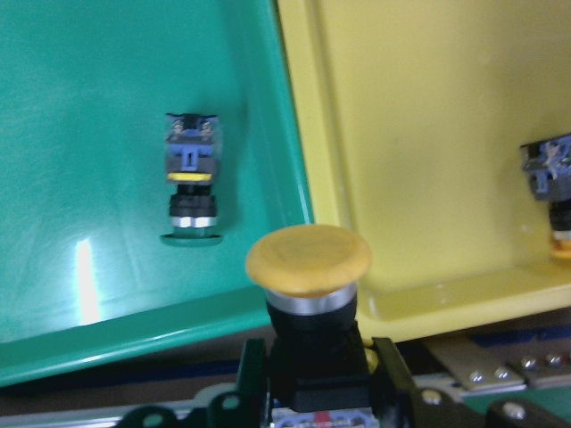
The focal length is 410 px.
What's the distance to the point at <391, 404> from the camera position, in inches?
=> Somewhere near 4.8 inches.
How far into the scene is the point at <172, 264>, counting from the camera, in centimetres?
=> The depth is 27.7 centimetres.
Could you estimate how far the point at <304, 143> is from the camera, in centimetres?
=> Estimated at 24.6 centimetres.
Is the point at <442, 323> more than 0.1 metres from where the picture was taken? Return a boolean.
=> true
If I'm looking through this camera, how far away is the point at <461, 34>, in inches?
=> Somewhere near 10.7 inches.
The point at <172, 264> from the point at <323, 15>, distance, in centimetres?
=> Straight line: 18.9 centimetres.
